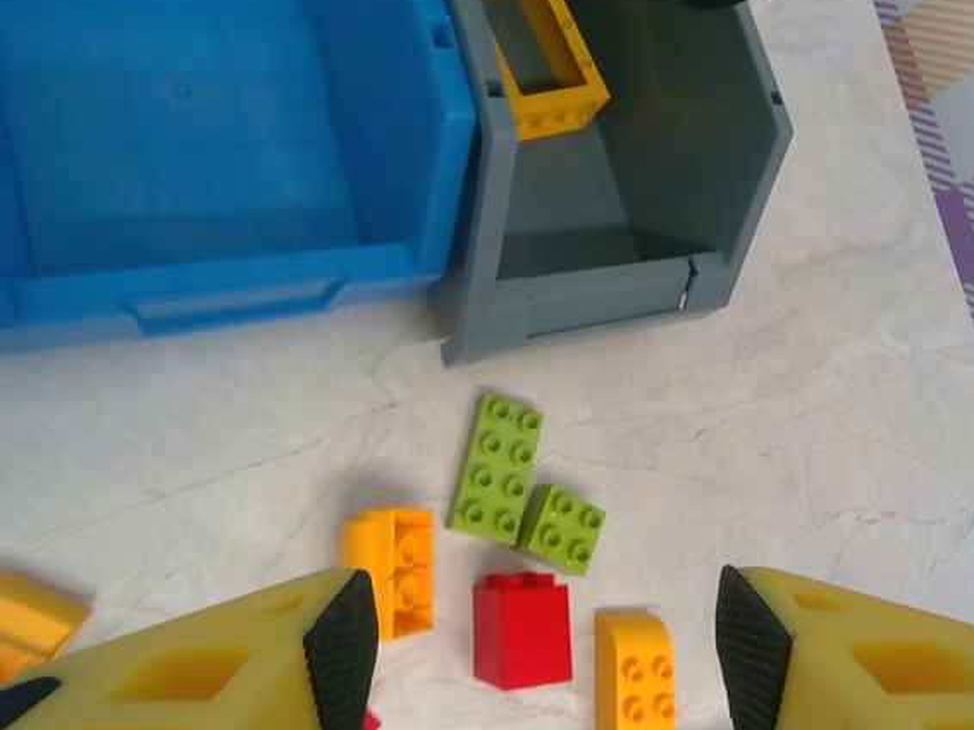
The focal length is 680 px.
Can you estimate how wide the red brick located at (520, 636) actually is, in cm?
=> 4.1 centimeters
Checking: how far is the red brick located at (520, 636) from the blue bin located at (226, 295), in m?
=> 0.172 meters
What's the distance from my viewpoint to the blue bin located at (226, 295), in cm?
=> 23.3 centimeters
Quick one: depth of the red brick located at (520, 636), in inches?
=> 10.7 inches
